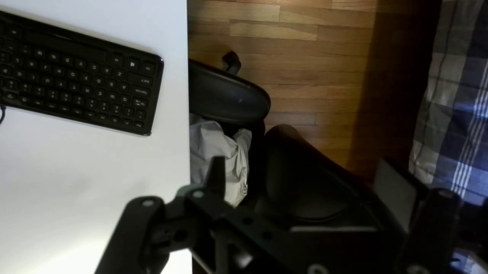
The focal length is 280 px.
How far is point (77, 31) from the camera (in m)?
0.43
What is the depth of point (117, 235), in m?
0.09
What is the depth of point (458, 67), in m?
0.81
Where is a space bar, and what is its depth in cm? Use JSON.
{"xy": [55, 43], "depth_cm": 41.8}
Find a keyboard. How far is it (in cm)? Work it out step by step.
Pixel: (77, 77)
Endpoints: (65, 118), (83, 34)
Size in pixels = √((83 - 65)² + (118 - 34)²) = 86 px
True size ≈ 13.6 cm
Depth = focal length · true size / size in pixels = 280 · 13.6 / 86 = 44.3 cm
